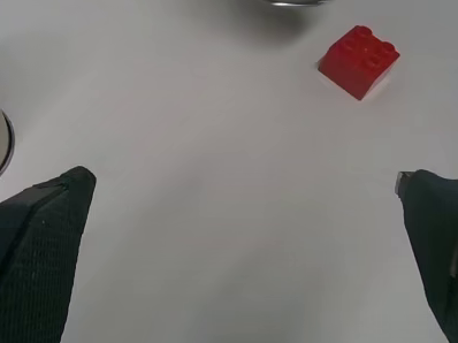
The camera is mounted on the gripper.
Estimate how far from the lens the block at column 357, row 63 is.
10 inches
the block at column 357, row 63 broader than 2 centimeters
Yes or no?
Yes
